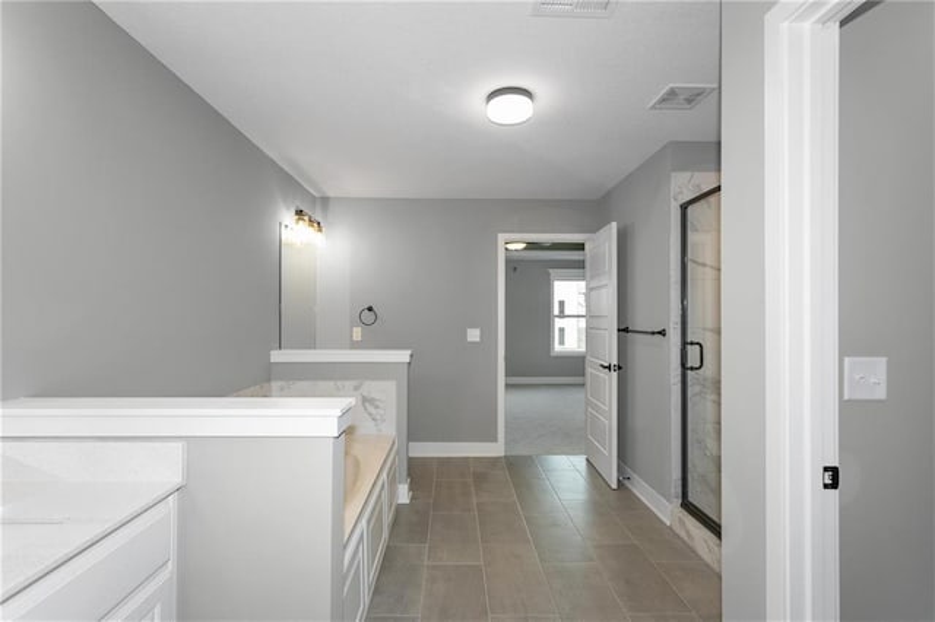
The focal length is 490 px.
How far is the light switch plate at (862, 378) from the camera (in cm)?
126.4
